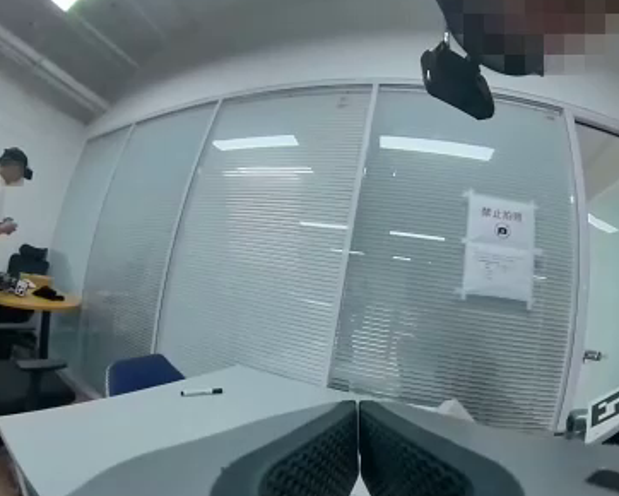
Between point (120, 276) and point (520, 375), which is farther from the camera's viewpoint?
point (120, 276)

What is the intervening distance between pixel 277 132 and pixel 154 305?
4.197 feet

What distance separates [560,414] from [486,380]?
0.407 meters

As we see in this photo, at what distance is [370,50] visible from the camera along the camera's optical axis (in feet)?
4.672

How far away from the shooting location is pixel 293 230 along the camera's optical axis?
4.221ft

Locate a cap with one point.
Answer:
(16, 156)

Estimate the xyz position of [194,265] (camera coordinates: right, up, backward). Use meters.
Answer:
(-0.667, -0.094, -1.471)

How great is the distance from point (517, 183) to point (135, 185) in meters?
2.494

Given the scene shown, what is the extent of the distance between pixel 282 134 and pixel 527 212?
133.9cm

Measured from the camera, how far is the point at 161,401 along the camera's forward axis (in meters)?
0.670

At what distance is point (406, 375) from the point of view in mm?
943

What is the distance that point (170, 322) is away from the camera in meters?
1.456

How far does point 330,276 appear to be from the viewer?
3.815 ft

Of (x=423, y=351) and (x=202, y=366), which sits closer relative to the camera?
(x=423, y=351)

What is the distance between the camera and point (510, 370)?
0.790 meters

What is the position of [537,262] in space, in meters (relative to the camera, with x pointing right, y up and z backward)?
(0.972, -0.040, -0.847)

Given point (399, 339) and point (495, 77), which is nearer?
point (399, 339)

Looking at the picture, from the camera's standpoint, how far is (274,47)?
173.5 cm
